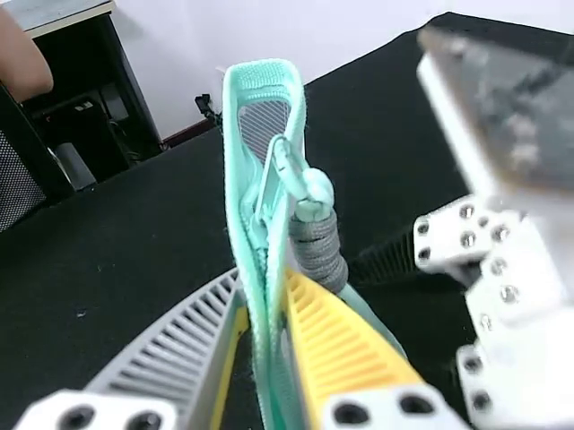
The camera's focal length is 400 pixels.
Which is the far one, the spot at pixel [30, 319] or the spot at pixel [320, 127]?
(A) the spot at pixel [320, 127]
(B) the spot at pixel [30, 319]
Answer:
A
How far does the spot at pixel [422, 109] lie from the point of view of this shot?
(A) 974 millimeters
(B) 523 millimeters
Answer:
B
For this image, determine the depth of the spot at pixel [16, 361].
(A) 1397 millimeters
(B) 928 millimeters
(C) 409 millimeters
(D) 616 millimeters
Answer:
C
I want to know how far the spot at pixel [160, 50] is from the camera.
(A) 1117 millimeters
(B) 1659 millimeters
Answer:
B
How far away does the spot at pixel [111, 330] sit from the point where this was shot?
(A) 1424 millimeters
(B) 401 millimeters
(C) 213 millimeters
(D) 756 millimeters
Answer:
B
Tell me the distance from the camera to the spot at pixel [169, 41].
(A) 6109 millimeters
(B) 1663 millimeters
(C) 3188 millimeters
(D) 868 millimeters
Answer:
B
